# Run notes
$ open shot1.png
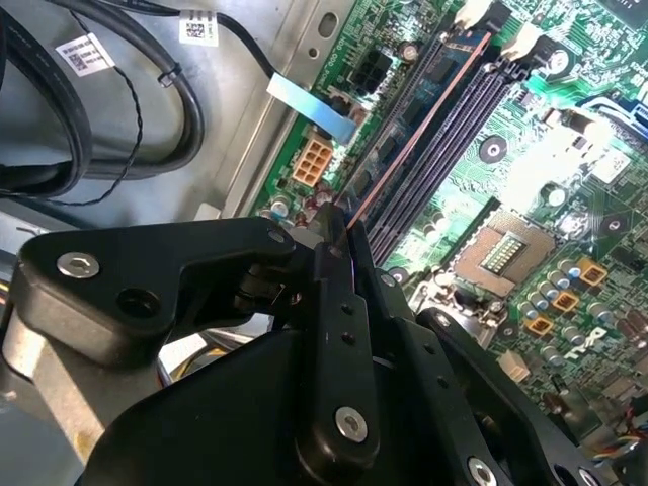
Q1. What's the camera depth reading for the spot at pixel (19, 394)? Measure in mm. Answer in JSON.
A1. {"estimate_mm": 72}

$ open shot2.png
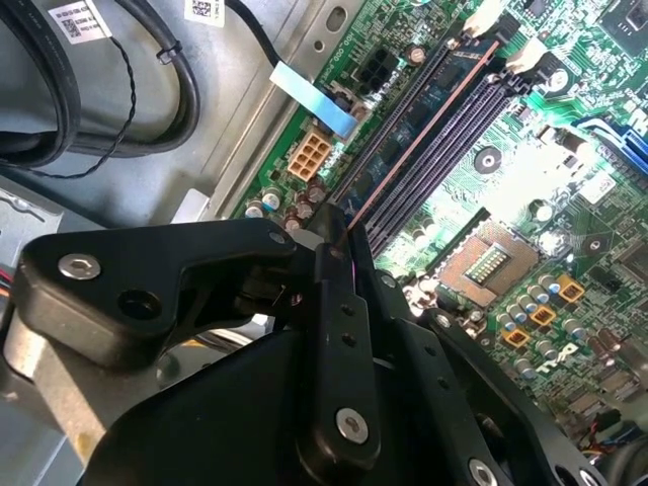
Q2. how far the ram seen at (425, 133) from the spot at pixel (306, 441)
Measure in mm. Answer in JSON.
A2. {"estimate_mm": 131}

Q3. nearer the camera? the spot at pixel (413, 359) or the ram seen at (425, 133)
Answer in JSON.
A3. {"estimate": "spot at pixel (413, 359)"}

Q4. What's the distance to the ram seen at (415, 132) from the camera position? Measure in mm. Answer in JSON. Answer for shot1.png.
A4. {"estimate_mm": 155}

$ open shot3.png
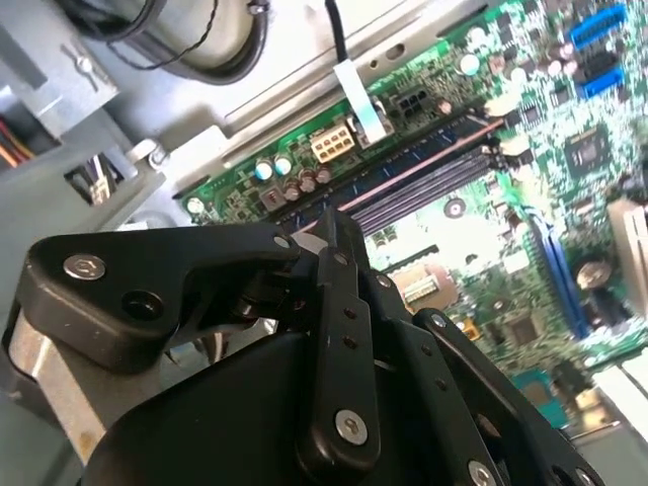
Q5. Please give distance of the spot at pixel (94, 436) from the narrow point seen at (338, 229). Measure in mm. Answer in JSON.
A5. {"estimate_mm": 99}

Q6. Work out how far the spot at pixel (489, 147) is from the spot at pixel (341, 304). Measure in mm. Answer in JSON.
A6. {"estimate_mm": 139}

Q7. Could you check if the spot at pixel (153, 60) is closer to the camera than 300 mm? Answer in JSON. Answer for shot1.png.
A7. {"estimate": true}

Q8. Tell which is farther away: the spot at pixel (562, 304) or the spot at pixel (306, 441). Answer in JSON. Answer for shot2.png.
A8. {"estimate": "spot at pixel (562, 304)"}

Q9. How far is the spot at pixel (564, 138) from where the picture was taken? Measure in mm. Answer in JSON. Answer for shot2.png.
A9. {"estimate_mm": 168}

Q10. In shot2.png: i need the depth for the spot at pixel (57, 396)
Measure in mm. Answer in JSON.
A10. {"estimate_mm": 64}

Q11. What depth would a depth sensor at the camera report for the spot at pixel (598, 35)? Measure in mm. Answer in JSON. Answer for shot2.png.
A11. {"estimate_mm": 150}

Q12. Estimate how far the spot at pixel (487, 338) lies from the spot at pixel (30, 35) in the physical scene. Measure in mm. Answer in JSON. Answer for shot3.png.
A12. {"estimate_mm": 276}

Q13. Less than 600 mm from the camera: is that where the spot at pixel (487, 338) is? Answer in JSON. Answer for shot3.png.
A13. {"estimate": true}

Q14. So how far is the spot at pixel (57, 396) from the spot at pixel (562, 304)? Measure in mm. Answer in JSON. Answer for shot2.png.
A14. {"estimate_mm": 225}

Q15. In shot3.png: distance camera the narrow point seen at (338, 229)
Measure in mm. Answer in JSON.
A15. {"estimate_mm": 143}

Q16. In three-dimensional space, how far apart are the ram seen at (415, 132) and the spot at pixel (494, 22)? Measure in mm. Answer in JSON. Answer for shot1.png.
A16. {"estimate_mm": 44}

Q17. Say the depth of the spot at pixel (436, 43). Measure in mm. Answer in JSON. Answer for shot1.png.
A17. {"estimate_mm": 145}

